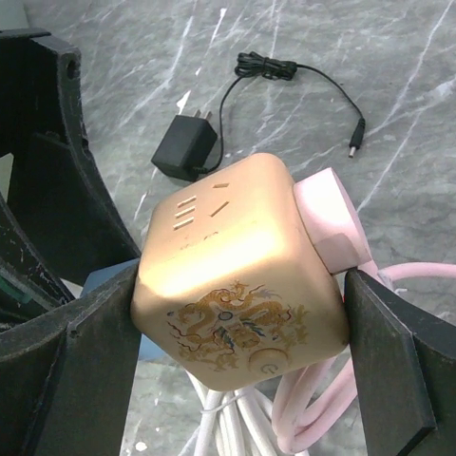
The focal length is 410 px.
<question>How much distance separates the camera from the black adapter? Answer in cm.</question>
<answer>33.9</answer>
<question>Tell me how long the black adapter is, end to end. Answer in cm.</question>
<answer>5.8</answer>
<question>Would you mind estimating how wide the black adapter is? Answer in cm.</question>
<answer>4.0</answer>
